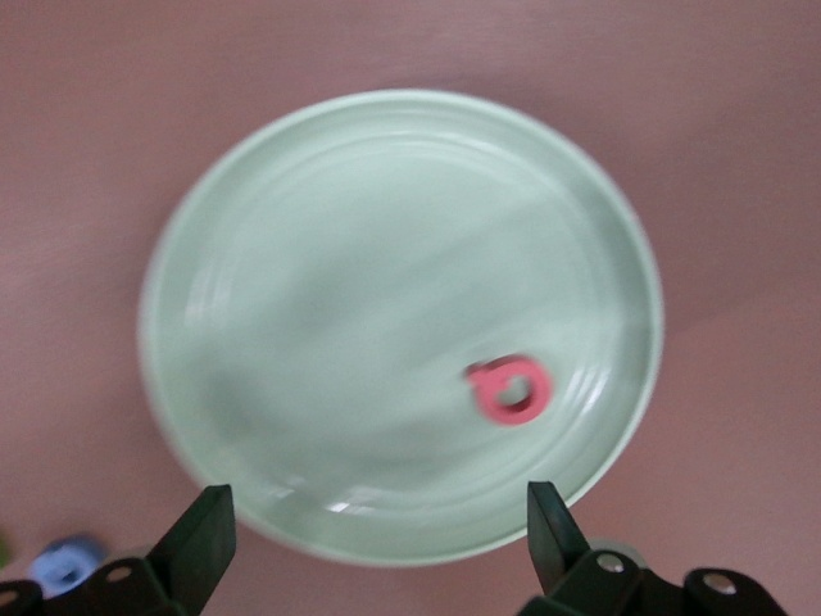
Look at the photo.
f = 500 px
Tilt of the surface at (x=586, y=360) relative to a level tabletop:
22 degrees
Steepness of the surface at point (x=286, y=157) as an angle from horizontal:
48 degrees
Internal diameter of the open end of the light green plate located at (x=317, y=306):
190 mm
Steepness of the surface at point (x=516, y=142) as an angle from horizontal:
49 degrees
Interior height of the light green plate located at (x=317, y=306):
22 mm
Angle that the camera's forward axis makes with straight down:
19 degrees
